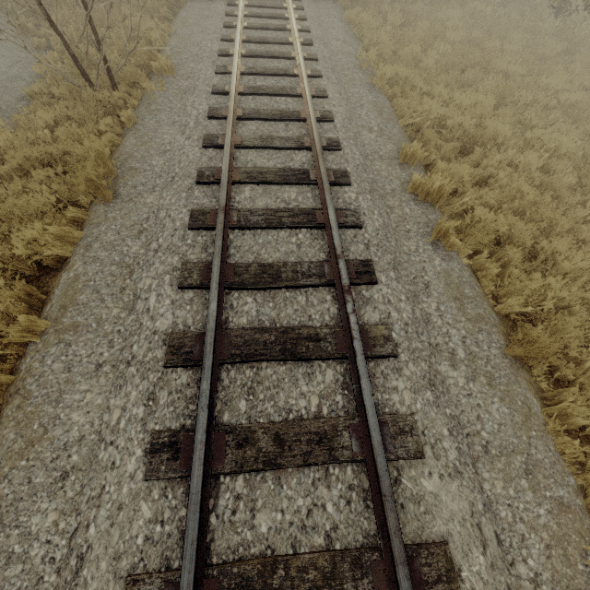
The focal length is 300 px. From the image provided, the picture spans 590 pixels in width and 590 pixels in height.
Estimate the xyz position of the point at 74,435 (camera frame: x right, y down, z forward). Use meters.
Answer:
(-2.11, 1.34, 2.82)

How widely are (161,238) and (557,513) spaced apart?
17.4 feet

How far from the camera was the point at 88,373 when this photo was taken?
10.3 feet

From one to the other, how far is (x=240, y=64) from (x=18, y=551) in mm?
8903

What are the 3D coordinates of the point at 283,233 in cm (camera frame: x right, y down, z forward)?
(-16, -88, 421)

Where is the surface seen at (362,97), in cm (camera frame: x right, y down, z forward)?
(160, -466, 695)

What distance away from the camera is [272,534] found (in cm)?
240

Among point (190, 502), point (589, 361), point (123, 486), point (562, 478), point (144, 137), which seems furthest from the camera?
point (144, 137)

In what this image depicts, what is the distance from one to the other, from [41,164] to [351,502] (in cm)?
717

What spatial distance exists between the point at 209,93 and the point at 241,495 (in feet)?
23.7

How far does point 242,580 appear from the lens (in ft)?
7.22

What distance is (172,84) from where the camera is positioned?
6.73 m

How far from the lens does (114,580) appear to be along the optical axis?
2197mm

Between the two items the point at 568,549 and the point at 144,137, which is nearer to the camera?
the point at 568,549

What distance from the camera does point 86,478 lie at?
8.66 ft

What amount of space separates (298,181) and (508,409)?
4.15 meters

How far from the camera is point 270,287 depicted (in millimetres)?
3643

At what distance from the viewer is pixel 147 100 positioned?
6.36 metres

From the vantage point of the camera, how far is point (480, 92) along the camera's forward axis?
7605 millimetres

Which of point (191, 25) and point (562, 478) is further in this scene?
point (191, 25)

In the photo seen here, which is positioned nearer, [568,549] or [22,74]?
[568,549]

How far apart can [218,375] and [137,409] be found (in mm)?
805

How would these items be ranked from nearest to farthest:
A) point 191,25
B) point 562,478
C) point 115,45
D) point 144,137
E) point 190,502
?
point 190,502 → point 562,478 → point 144,137 → point 115,45 → point 191,25
